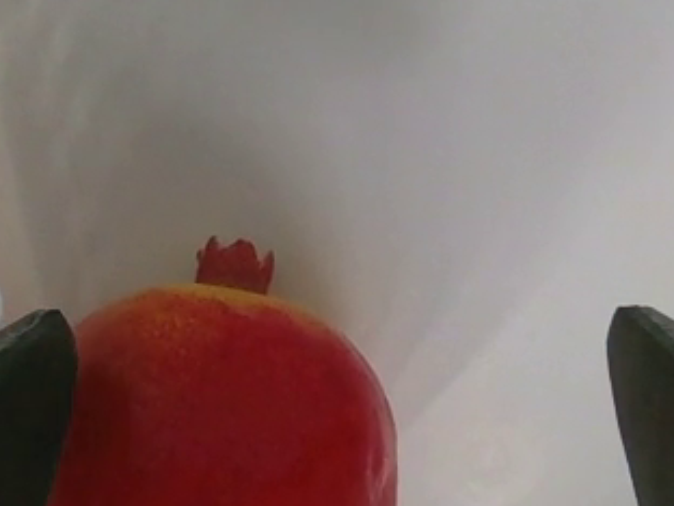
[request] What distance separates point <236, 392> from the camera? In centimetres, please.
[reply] 15.3cm
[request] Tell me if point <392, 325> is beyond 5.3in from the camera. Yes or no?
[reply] yes
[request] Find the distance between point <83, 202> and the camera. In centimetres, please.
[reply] 20.1cm
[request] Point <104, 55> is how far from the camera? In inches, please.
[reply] 7.6in
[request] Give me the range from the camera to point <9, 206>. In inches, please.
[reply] 7.7in
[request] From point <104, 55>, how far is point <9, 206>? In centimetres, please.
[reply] 3.8cm
